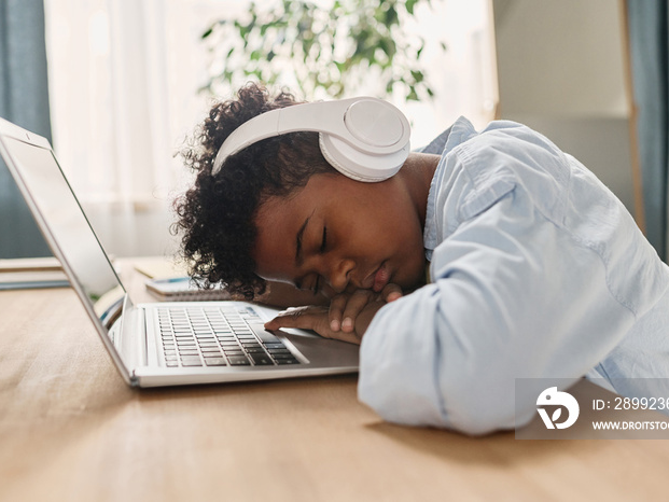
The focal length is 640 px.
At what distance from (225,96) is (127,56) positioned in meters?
1.88

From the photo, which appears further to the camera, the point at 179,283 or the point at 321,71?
the point at 321,71

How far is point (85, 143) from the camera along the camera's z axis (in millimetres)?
2675

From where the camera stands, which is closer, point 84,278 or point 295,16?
point 84,278

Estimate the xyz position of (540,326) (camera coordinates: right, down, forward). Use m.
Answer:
(0.16, 0.06, 0.49)

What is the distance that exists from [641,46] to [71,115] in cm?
240

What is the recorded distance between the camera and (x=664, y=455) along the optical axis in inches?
15.9

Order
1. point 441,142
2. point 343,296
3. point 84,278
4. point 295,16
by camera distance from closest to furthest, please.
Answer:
point 84,278, point 343,296, point 441,142, point 295,16

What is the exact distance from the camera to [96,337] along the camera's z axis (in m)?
0.85

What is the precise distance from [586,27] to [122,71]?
6.33 feet

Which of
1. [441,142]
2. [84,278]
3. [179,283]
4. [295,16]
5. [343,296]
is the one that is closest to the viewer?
[84,278]

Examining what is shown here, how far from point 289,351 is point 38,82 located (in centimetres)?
238

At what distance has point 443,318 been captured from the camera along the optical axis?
48 cm

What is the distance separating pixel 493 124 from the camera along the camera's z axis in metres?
0.80

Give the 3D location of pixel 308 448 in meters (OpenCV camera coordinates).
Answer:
(-0.02, 0.13, 0.43)

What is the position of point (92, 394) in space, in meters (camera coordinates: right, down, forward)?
(-0.22, 0.13, 0.58)

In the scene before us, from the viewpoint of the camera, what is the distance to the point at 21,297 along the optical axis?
127 centimetres

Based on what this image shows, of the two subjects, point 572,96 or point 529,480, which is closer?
point 529,480

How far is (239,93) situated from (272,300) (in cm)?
36

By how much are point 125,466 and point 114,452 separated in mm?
29

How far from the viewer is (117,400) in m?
0.56

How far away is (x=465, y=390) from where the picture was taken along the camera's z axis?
45 centimetres

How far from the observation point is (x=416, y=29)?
3.00 metres
